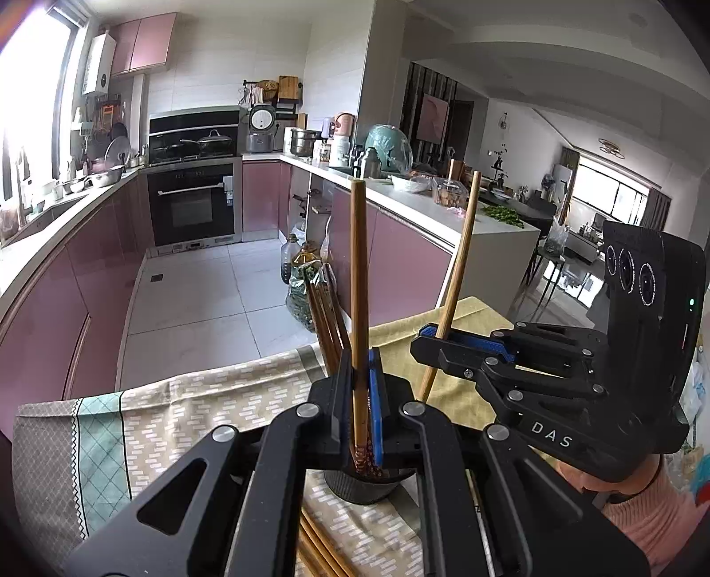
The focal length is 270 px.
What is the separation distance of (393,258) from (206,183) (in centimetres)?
176.6

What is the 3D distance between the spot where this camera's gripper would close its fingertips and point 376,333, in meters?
0.32

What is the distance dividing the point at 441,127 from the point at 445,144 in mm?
360

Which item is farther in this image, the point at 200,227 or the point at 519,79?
the point at 519,79

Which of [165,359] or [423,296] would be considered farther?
[165,359]

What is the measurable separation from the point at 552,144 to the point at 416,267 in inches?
263.85

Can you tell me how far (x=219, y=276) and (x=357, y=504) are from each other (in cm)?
192.4

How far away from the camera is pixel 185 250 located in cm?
204.7

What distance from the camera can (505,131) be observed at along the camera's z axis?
3.80 meters

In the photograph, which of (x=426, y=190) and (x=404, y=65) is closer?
(x=426, y=190)

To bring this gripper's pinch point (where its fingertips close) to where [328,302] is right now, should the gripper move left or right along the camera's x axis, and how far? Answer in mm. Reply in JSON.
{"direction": "left", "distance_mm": 24}

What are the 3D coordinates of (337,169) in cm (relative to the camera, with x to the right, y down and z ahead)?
(-12.7, -71.3, 155.9)

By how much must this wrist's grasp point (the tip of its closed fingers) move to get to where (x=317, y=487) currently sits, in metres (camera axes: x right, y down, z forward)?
(-0.043, 0.174, 0.096)

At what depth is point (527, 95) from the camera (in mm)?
2822

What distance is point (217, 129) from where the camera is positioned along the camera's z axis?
1.95m

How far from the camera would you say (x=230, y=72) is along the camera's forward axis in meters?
1.80

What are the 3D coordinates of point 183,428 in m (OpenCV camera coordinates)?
(-0.206, 0.167, 0.241)

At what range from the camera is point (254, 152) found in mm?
2061

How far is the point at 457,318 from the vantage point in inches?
20.26

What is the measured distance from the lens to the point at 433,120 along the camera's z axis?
10.502 ft

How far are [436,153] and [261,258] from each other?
9.482ft

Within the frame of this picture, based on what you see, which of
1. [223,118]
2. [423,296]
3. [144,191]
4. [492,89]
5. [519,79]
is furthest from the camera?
[492,89]

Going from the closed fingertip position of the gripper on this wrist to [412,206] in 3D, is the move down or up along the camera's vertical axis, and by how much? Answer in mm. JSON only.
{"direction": "up", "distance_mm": 311}

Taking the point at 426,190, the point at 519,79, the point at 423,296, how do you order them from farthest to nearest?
the point at 519,79, the point at 426,190, the point at 423,296

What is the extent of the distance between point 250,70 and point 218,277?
6.718 feet

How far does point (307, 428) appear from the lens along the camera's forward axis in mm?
73

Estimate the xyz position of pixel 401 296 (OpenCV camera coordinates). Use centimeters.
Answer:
(16.5, 3.5, 103.4)
